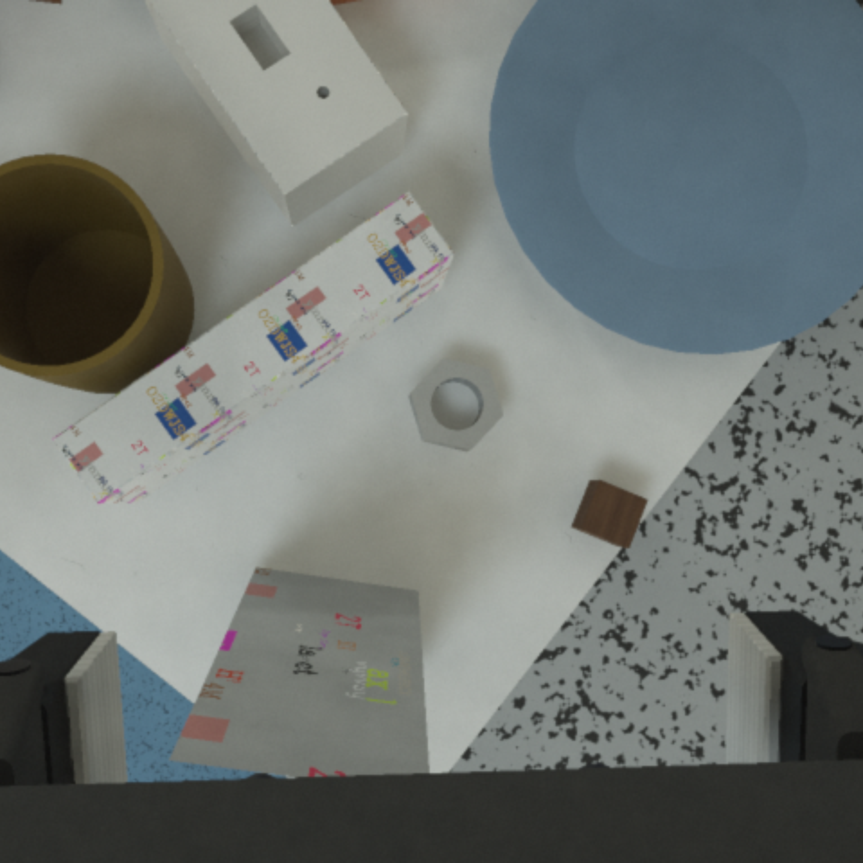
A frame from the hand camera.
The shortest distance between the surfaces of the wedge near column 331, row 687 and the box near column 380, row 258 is 2.2 in.
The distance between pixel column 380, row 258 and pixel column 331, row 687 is 6.8 in.
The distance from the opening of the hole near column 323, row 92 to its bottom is 0.4 in.
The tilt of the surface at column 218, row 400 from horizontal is 0°.
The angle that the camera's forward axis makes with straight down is 5°.
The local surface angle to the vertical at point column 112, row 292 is 90°.
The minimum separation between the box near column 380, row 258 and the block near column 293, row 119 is 1.3 in.
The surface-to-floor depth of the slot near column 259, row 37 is 0.8 in.
